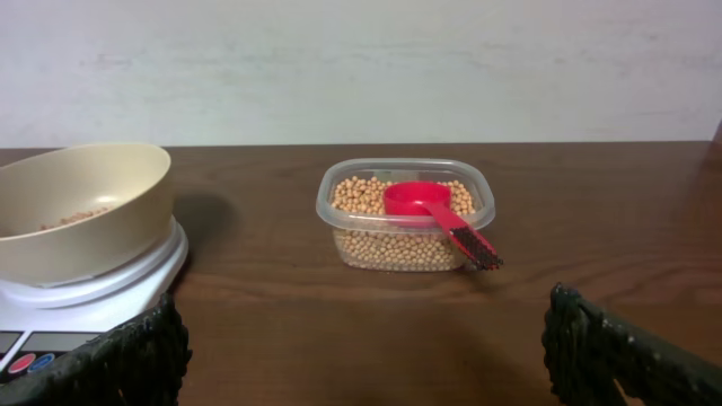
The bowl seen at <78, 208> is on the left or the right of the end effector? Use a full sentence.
With the gripper as reference, the bowl seen at <78, 208> sits to the left.
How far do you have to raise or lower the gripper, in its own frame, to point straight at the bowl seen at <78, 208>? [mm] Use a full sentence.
The up/down move of the end effector in its own frame that lines it up with the bowl seen at <78, 208> is 90 mm down.
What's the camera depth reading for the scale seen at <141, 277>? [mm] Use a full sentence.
Seen from the camera, the scale seen at <141, 277> lies at a depth of 317 mm.
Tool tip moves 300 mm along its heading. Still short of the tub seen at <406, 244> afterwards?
No.
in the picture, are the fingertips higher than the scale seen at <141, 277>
No.
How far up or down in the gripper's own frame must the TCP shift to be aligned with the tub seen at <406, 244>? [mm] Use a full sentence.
For the arm to point straight at the tub seen at <406, 244>, its up/down shift in the end effector's frame is 95 mm down.
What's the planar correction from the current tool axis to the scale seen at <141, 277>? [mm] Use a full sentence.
To center the scale seen at <141, 277> on the tool axis, the gripper moves 189 mm left and 121 mm down.
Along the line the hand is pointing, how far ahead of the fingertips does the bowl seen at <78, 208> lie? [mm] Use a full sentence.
The forward offset of the bowl seen at <78, 208> from the gripper's fingertips along the tool axis is 262 mm.
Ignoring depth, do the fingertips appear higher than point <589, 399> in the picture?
Yes.
